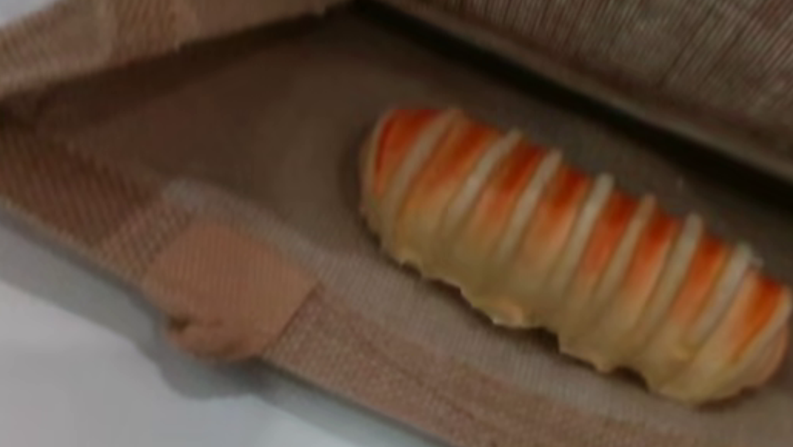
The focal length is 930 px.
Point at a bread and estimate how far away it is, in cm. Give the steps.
Position in the image: (476, 205)
Edges: (361, 158), (781, 357)
Size in pixels = sqrt((781 - 361)^2 + (357 - 158)^2) = 465 px
Physical size ≈ 13.9 cm
Depth = focal length * physical size / size in pixels = 930 * 13.9 / 465 = 27.8 cm
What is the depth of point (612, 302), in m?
0.27
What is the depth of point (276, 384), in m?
0.26
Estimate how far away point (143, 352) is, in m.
0.25
